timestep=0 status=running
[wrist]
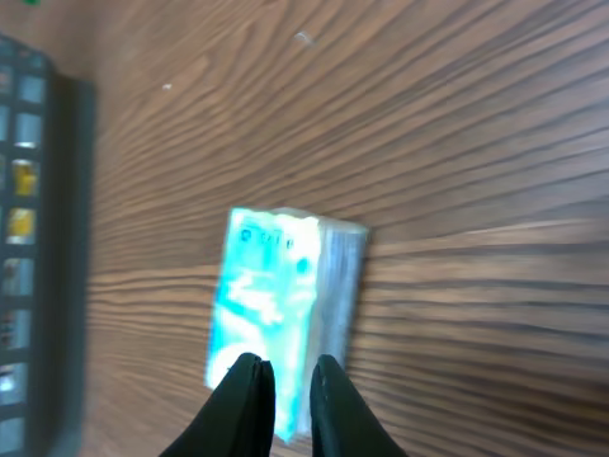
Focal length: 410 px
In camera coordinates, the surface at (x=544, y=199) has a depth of 11.5 centimeters.
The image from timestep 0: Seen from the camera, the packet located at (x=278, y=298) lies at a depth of 14.0 centimeters.
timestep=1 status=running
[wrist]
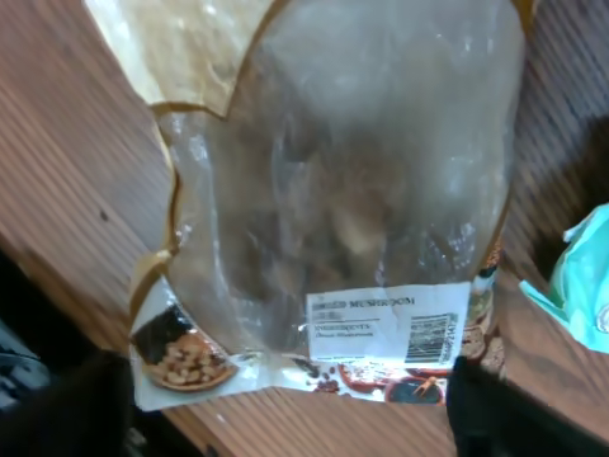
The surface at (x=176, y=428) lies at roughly 23.9 centimeters from the camera.
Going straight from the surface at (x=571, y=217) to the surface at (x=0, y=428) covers 15.6 centimeters.
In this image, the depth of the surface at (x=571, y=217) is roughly 13.6 centimeters.
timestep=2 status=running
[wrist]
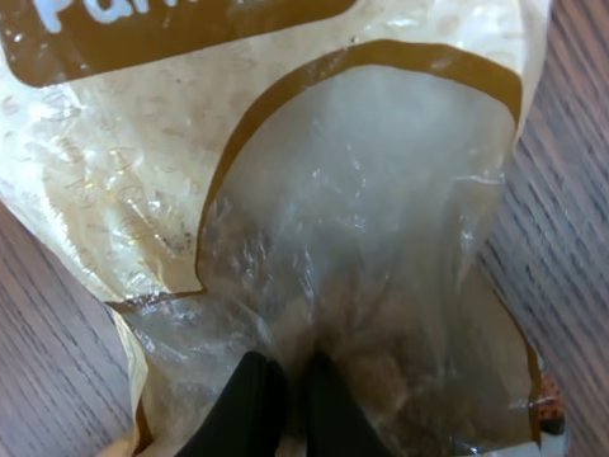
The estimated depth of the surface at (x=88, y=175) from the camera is 12.2 centimeters.
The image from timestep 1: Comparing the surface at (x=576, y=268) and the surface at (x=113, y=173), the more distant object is the surface at (x=113, y=173).
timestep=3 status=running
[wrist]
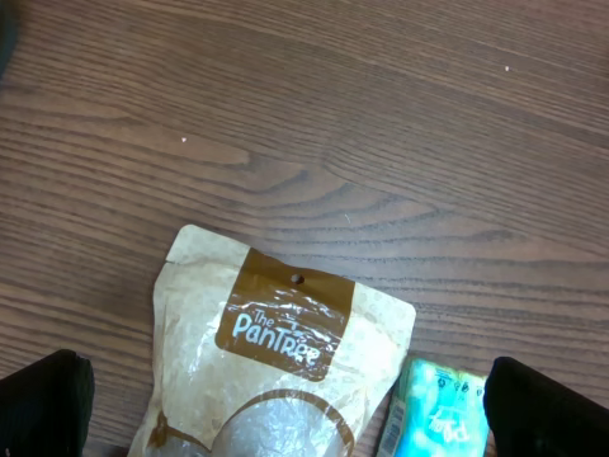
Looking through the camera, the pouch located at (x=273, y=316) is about 23.0 centimeters away.
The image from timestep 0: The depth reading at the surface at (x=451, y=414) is 12.6 centimeters.
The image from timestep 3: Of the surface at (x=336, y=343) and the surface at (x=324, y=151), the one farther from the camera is the surface at (x=324, y=151).
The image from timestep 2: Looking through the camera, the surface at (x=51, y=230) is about 12.6 centimeters away.
